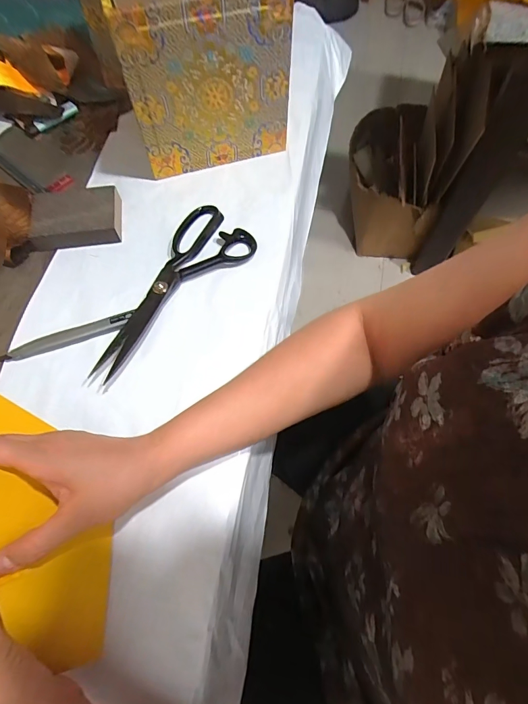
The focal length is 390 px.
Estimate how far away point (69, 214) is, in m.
0.450
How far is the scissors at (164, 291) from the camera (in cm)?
43.2
